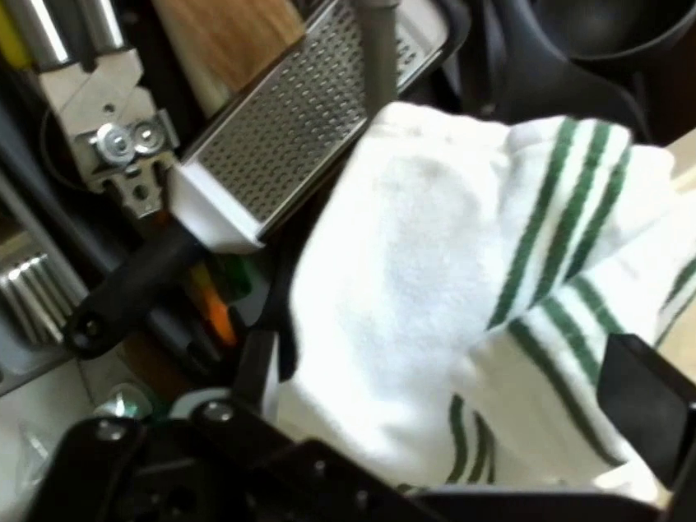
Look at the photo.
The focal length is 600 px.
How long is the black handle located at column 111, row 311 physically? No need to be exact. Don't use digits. Ninety millimetres.
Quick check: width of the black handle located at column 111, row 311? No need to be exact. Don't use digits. Twenty-seven millimetres.
